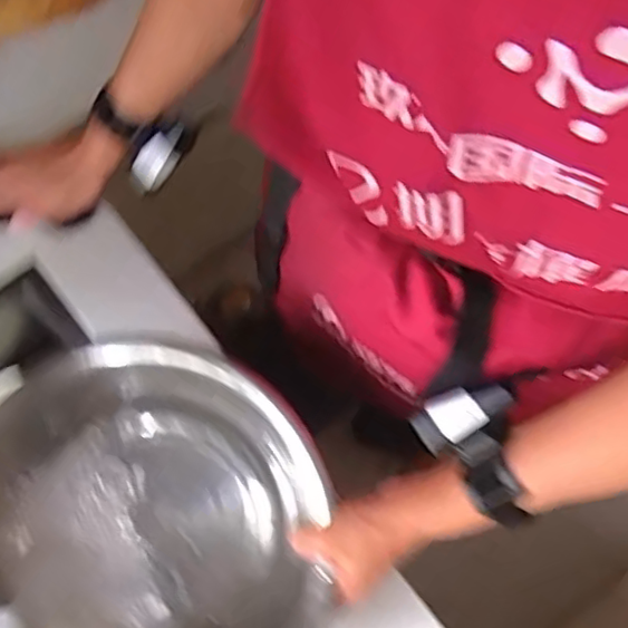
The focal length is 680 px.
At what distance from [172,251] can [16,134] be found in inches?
17.46

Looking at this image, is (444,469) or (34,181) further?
(34,181)

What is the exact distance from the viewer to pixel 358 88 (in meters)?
0.317

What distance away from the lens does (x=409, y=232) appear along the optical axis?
39.5 cm

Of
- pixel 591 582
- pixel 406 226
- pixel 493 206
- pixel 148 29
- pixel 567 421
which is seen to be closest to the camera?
pixel 493 206

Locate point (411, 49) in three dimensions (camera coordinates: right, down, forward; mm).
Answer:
(35, -100, 273)

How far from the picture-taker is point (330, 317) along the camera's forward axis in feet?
2.006

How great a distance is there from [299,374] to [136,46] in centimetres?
59.3

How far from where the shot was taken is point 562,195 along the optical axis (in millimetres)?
293

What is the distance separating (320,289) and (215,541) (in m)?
0.256

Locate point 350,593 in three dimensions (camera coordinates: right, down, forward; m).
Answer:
(0.027, 0.217, 0.521)

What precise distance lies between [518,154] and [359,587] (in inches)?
14.33

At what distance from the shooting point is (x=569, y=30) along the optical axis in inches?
8.80

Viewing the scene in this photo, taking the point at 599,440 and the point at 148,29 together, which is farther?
the point at 148,29

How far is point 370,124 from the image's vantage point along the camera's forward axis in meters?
0.332

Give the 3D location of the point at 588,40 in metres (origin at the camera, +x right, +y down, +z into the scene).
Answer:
(0.080, -0.080, 0.220)

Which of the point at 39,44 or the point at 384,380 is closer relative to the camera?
the point at 384,380

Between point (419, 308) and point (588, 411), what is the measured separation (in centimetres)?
12.1

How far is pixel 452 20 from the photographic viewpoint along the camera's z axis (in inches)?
9.87

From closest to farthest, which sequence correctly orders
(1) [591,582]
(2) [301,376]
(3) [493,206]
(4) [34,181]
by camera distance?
(3) [493,206]
(4) [34,181]
(2) [301,376]
(1) [591,582]

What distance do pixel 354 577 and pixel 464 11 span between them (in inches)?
15.86

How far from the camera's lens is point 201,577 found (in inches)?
23.96

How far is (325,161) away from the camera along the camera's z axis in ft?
1.241
